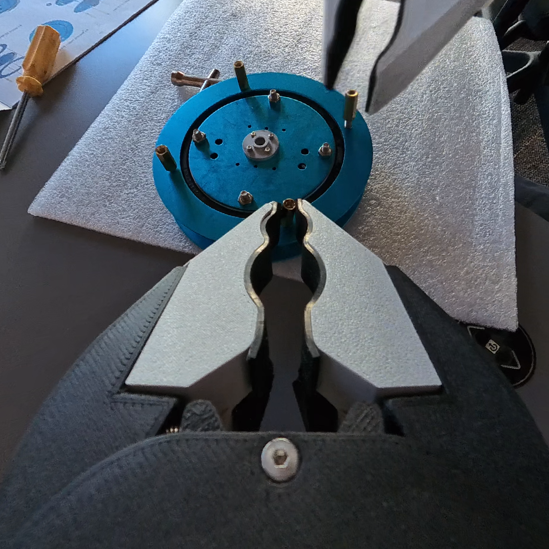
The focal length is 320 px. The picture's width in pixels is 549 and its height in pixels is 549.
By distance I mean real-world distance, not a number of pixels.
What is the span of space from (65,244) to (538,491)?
9.05 inches

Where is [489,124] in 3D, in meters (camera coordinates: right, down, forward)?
(0.136, -0.096, 0.186)

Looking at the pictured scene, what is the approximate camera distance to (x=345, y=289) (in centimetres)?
8.8

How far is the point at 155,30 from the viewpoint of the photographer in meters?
0.271

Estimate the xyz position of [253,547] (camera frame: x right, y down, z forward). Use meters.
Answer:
(-0.002, 0.035, 0.047)

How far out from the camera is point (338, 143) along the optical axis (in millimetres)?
170

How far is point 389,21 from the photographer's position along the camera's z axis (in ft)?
0.781

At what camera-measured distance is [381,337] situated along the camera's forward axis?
75mm

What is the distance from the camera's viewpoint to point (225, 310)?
84mm

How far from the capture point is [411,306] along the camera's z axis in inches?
3.22

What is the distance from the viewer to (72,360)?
17.5 centimetres

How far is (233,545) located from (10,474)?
0.130 ft

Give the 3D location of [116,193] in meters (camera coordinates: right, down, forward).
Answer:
(-0.100, -0.054, 0.206)

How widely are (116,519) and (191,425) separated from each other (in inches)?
0.62

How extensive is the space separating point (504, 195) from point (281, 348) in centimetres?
14.6

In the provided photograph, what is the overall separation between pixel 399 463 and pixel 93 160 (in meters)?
0.245

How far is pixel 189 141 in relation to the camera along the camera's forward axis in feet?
0.588
